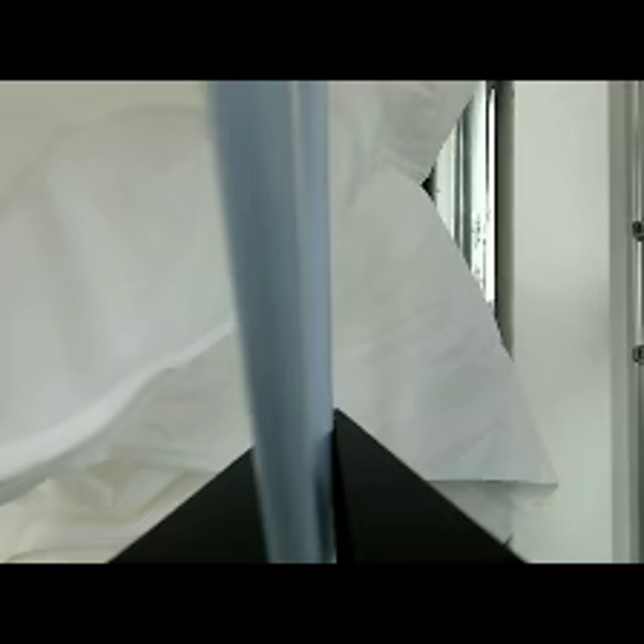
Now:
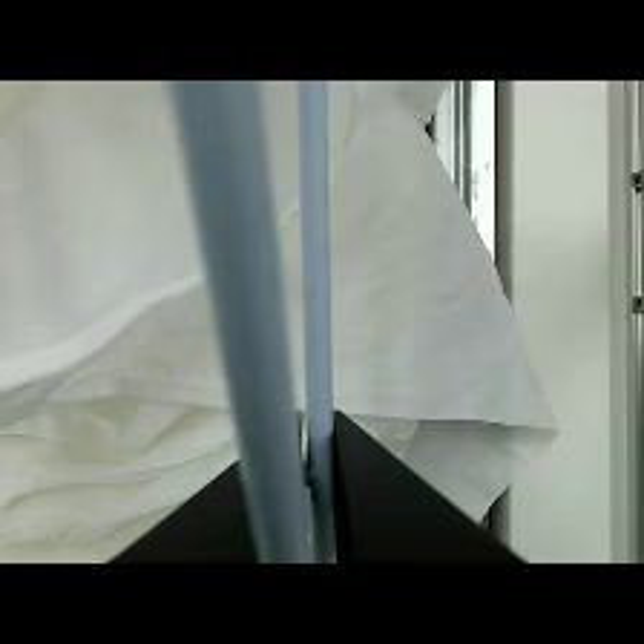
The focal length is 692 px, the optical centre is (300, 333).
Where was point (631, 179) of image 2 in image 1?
[631, 228]
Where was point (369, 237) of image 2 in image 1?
[368, 295]
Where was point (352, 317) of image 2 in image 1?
[351, 376]
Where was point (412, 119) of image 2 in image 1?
[410, 177]
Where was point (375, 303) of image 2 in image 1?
[374, 361]
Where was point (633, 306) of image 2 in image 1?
[634, 355]
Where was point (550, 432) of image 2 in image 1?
[551, 485]
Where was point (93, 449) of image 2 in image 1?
[92, 511]
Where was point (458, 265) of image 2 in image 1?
[458, 320]
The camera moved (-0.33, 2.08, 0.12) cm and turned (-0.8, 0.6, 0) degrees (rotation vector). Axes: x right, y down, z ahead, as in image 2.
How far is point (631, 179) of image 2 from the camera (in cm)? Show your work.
In image 1: (631, 228)
Lens distortion: small
Corrected for the turn = (631, 228) rotated by (0.8, -0.6, 0) degrees = (623, 219)
Disparity in y = 219 - 179 = 40 px
Pixels from centre = 219 - 333 = -114 px
Depth = (focal length * move down - pixels from centre * move ahead) / disparity = (692 * 2.08 - (-114) * 0.12) / 40 = (1439.36 - (-13.68)) / 40 = 1453.04 / 40 = 36.3 cm
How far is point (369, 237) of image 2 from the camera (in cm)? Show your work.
In image 1: (368, 295)
Lens distortion: small
Corrected for the turn = (368, 295) rotated by (0.8, -0.6, 0) degrees = (361, 285)
Disparity in y = 285 - 237 = 48 px
Pixels from centre = 285 - 333 = -48 px
Depth = (focal length * move down - pixels from centre * move ahead) / disparity = (692 * 2.08 - (-48) * 0.12) / 48 = (1439.36 - (-5.76)) / 48 = 1445.12 / 48 = 30.1 cm
